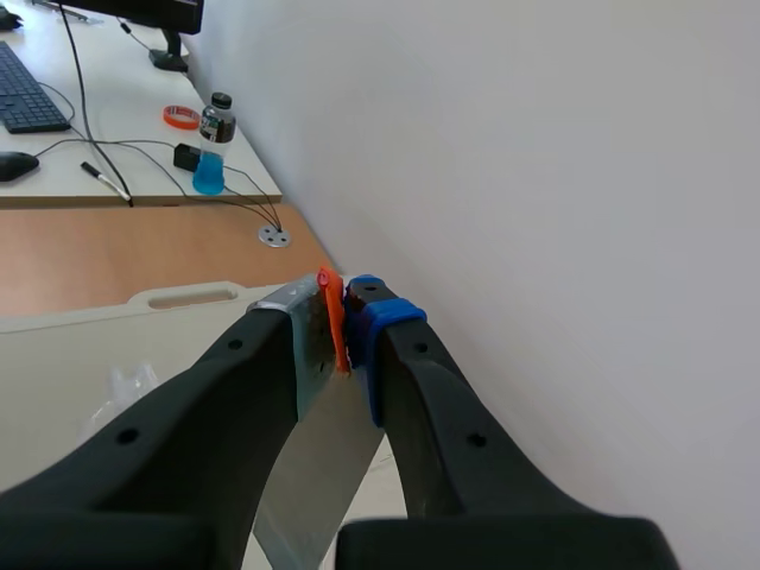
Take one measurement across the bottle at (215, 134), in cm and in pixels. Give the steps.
Actual size ≈ 22.8 cm
Edges: (206, 194), (223, 92)
Size in the image = √((223 - 206)² + (194 - 92)²) = 103 px
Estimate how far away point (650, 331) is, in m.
0.54
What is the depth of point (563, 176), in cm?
60.0
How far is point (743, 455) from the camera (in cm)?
48.7
